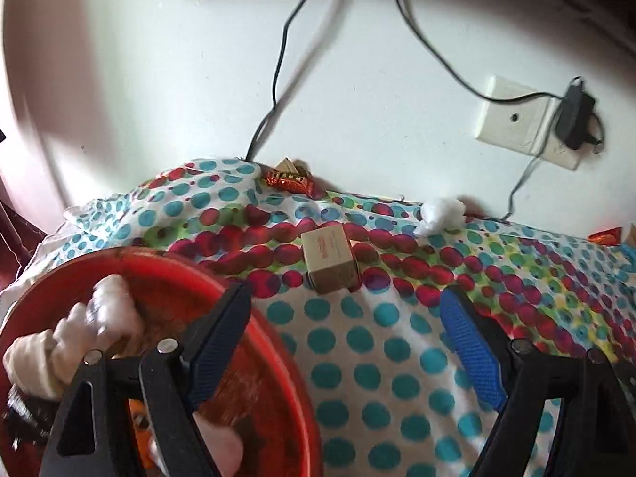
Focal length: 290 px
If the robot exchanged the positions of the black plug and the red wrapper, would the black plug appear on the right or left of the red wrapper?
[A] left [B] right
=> A
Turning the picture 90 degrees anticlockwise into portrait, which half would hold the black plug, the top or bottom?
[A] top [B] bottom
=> A
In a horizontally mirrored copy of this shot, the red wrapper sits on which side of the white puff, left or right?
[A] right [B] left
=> A
